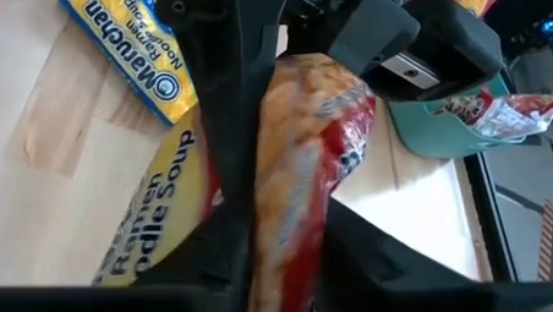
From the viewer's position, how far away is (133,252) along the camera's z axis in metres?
0.105

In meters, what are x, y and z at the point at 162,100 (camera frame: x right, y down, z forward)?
(-0.085, -0.041, 0.290)

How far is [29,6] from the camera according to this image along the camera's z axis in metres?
0.280

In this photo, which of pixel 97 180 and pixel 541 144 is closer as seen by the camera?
pixel 97 180

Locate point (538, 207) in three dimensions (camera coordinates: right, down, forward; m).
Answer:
(1.513, 0.294, 2.438)

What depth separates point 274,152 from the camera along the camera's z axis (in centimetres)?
9.3

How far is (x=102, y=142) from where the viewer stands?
0.894 ft

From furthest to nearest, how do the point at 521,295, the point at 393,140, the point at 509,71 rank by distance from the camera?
the point at 509,71 → the point at 393,140 → the point at 521,295

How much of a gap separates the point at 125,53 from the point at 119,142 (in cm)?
6.6

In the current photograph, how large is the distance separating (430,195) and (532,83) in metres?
3.315

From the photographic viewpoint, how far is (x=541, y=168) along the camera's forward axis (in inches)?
106.16

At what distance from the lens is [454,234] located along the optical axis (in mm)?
459

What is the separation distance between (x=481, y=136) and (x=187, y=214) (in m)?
0.394

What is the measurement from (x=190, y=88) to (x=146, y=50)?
4.3 cm

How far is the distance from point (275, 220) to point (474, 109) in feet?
1.289

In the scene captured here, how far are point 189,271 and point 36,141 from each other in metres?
0.234

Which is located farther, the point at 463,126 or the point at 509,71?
the point at 509,71

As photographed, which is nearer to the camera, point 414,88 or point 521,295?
point 521,295

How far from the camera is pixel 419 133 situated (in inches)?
17.77

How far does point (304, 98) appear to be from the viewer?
0.321 feet

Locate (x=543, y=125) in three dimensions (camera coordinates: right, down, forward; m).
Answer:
(0.266, -0.031, 0.418)

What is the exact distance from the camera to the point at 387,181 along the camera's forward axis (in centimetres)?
43.1

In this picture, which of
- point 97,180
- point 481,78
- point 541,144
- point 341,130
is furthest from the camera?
point 541,144
